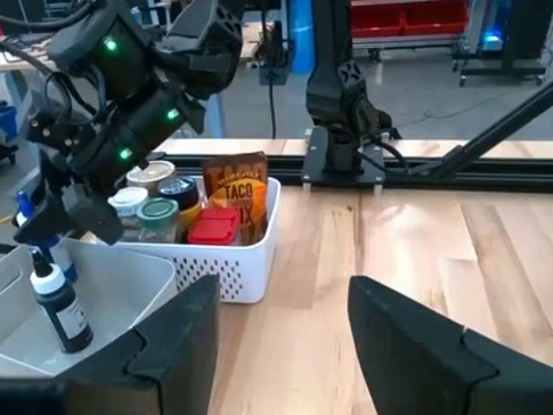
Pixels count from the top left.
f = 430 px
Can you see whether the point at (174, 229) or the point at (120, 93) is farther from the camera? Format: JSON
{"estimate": "point at (174, 229)"}
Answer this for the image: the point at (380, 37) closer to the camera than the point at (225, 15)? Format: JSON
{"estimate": false}
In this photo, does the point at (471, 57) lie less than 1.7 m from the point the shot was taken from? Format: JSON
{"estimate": false}
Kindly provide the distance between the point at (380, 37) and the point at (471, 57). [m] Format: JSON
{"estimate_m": 0.956}
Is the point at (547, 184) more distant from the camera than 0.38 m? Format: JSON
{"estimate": true}
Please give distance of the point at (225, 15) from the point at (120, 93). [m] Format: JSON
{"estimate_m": 0.128}
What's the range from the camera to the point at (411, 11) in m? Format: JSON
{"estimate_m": 4.275}
